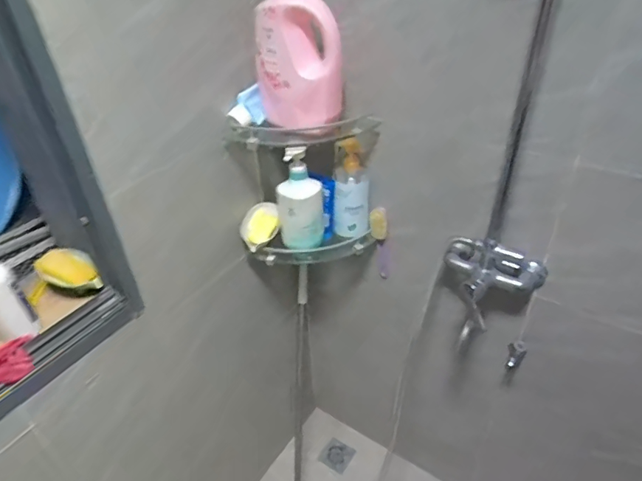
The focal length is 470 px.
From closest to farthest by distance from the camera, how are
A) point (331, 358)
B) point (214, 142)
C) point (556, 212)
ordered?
point (214, 142), point (556, 212), point (331, 358)

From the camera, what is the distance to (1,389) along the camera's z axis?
2.453ft

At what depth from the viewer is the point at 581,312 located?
3.073 feet

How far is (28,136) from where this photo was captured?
0.781 m

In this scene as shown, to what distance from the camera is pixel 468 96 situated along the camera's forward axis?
83.7 cm

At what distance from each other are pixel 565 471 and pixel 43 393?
123.4 cm

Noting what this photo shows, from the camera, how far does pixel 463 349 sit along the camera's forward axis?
1.142 meters

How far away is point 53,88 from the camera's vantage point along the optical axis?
0.626m

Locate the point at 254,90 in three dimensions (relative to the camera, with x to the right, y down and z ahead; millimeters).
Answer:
(-129, -294, 913)

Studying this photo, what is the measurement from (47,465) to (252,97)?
757 mm

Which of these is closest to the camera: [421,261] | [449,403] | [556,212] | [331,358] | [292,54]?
[292,54]

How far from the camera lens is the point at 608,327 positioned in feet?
3.045

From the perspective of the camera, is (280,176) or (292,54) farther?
(280,176)

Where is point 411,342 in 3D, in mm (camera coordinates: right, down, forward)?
(239, 270, 1232)

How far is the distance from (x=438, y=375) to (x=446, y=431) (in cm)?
21.3

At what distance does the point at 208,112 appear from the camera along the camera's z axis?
0.865m

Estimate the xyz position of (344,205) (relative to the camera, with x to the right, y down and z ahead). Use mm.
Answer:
(52, -79, 1051)

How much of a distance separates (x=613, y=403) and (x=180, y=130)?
108.4 cm

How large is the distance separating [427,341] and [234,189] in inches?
24.70

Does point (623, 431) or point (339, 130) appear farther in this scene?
point (623, 431)

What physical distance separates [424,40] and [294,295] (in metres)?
0.739

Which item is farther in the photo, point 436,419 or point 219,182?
point 436,419

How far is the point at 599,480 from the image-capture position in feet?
3.878
